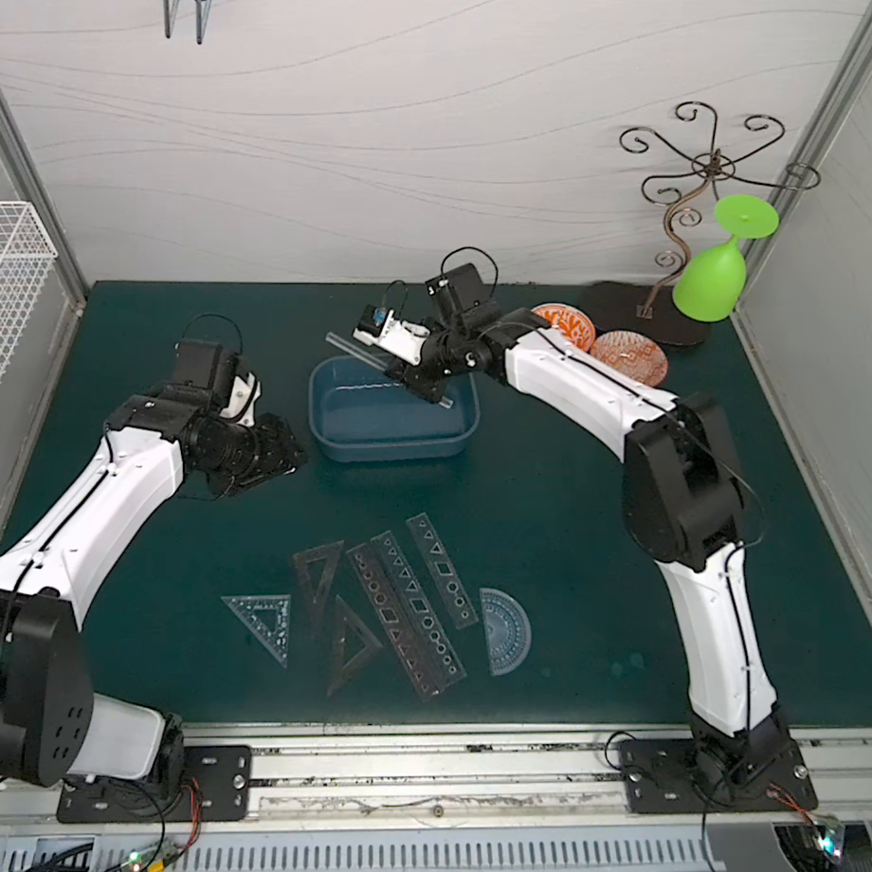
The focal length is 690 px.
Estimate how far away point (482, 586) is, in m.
0.896
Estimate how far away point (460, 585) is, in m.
0.896
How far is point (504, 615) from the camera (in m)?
0.871
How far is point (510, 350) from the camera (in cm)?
72.0
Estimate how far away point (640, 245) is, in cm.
122.0
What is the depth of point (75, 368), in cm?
114.0
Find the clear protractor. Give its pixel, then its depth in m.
(507, 634), 0.859 m
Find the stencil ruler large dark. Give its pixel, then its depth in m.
(389, 581), 0.898 m
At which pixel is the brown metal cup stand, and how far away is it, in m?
(654, 314), 1.171 m
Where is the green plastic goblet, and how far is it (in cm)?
(709, 287), 91.9 cm
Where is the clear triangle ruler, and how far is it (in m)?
(268, 614), 0.872 m
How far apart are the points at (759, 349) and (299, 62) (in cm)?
90.8
